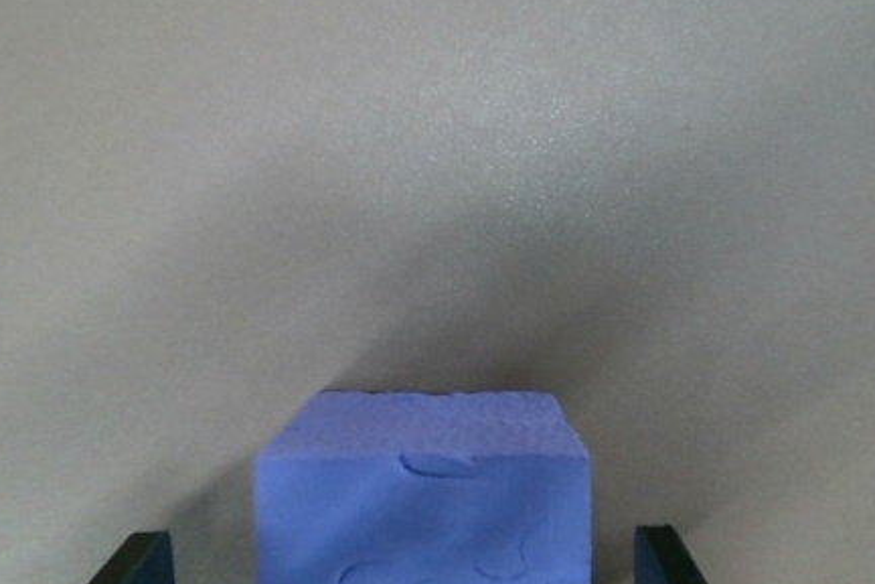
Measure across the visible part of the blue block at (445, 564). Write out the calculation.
Actual span ≈ 5.8 cm
Edges: (260, 564), (590, 564)
Span in the image = 590 - 260 = 330 px
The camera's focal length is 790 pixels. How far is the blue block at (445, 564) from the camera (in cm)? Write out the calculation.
Depth = focal length * actual span / span in the image = 790 * 5.8 / 330 = 13.9 cm
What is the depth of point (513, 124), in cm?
19.3
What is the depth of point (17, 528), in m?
0.20
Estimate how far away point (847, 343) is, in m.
0.19
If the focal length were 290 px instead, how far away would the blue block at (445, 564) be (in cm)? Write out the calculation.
Depth = focal length * actual span / span in the image = 290 * 5.8 / 330 = 5.1 cm
